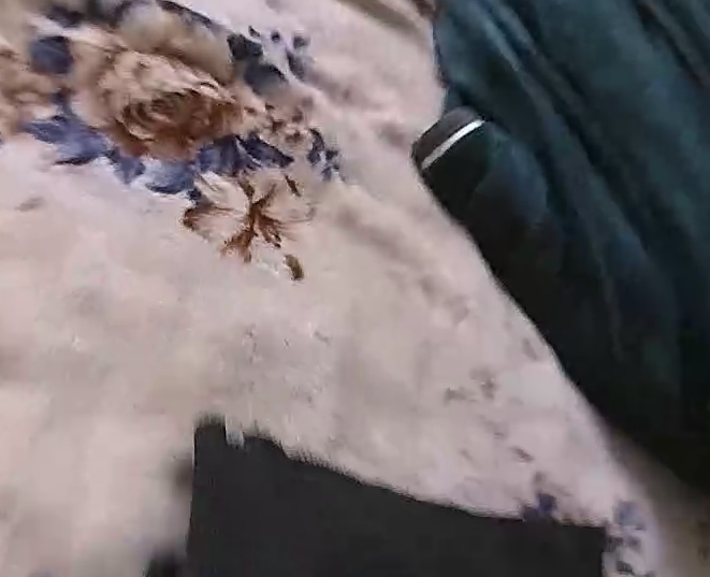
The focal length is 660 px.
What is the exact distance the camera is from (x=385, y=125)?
1.306 feet

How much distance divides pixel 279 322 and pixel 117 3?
19.5 centimetres

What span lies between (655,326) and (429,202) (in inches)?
6.46

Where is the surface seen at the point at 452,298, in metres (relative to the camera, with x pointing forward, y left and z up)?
(0.360, -0.054, -0.005)

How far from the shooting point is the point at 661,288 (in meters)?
0.393

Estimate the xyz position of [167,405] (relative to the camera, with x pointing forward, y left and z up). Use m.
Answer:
(0.227, 0.068, -0.042)

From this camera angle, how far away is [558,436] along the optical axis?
0.364 metres

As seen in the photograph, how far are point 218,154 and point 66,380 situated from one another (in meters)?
0.139

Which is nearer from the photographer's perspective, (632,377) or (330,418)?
(330,418)

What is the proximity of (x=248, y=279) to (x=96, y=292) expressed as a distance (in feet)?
0.228

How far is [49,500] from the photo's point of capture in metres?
0.185

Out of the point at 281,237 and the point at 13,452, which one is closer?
the point at 13,452

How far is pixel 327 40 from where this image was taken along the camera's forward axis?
0.413 meters

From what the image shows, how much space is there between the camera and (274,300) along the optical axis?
0.281m

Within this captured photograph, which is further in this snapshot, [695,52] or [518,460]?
[695,52]

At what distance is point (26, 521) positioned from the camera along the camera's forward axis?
0.176m

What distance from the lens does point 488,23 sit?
19.26 inches

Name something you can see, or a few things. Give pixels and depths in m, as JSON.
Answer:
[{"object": "teal blanket", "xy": [687, 231], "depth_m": 0.404}]
